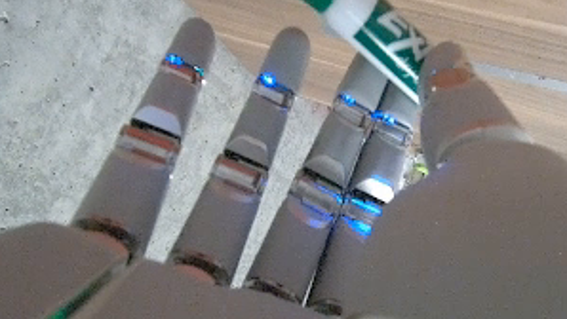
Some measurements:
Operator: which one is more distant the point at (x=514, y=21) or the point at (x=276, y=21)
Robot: point at (x=276, y=21)
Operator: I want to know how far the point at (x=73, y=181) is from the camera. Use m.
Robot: 0.540
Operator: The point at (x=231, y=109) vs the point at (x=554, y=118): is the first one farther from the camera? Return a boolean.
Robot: true
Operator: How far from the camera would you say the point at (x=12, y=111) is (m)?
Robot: 0.461
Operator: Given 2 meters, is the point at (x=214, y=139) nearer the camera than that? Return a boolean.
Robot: true
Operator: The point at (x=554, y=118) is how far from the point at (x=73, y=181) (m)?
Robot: 0.557
